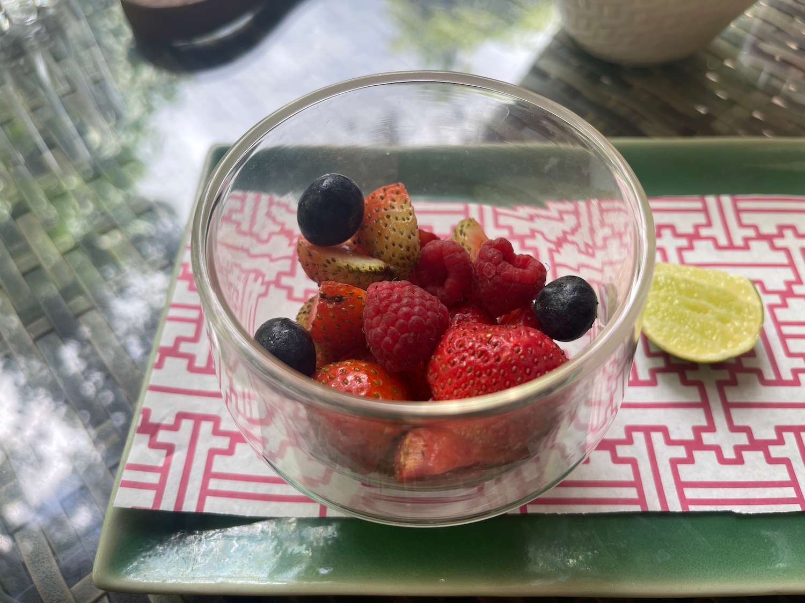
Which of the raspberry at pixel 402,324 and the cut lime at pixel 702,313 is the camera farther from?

The cut lime

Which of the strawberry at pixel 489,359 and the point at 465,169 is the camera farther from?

The point at 465,169

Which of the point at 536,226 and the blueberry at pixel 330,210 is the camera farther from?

The point at 536,226

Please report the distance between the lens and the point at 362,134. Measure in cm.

~26.6 cm

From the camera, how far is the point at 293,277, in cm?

~27.3 cm

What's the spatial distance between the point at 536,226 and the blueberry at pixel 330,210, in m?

~0.067 m

